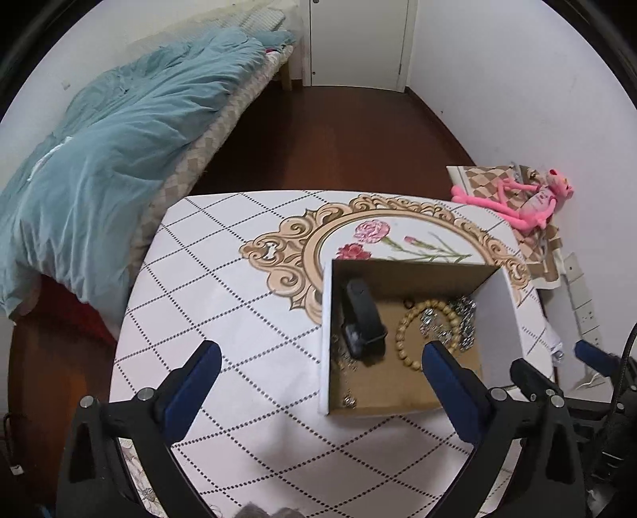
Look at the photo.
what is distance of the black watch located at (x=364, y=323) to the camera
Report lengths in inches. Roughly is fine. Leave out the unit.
8
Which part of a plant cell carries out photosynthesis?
Photosynthesis takes place in the chloroplasts.
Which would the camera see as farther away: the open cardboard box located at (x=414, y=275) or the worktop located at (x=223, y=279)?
worktop
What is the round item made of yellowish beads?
A beaded bracelet
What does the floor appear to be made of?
Wood
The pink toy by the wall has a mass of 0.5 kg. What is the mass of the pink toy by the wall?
The pink toy has a mass of 0.5 kg.
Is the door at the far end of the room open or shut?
The door is shut.
